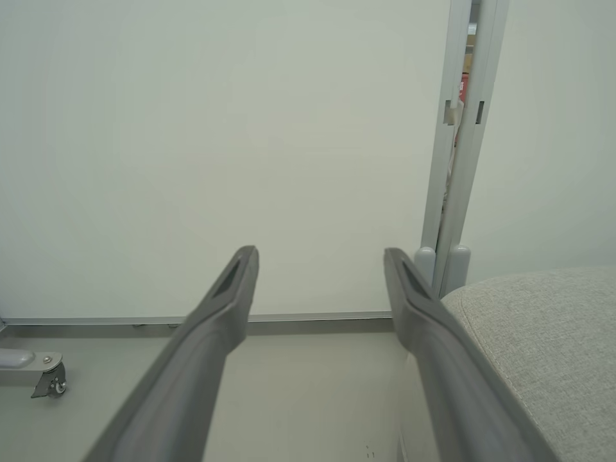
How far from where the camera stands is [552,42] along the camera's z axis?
18.19 inches

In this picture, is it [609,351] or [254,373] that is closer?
[609,351]

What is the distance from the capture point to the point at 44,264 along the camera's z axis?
2.096 ft

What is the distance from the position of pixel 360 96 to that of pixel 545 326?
0.399m

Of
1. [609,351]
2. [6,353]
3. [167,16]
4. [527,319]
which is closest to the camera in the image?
[609,351]

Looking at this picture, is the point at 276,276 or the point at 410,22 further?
the point at 276,276

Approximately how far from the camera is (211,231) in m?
0.604

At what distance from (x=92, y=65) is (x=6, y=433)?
2.189 ft

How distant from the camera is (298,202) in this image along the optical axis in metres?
0.579

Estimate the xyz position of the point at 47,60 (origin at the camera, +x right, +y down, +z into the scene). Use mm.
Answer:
(-407, -266, 471)

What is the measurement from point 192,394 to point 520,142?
0.633 m

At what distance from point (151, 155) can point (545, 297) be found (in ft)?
1.932

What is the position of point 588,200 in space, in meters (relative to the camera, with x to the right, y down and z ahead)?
(0.525, -0.057, 0.571)

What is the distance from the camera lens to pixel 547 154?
1.760 ft

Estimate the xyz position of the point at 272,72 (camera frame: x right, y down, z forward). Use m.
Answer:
(-0.055, -0.246, 0.486)

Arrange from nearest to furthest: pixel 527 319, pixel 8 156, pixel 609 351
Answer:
pixel 609 351 → pixel 527 319 → pixel 8 156

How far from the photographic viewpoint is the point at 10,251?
62.5 cm

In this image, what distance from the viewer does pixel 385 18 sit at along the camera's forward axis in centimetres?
45.5

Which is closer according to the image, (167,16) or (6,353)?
(167,16)

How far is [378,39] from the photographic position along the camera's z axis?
0.466 m

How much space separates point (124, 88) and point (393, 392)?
70.6cm

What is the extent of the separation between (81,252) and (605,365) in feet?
2.587

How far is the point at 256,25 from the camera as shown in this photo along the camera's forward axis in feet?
1.500
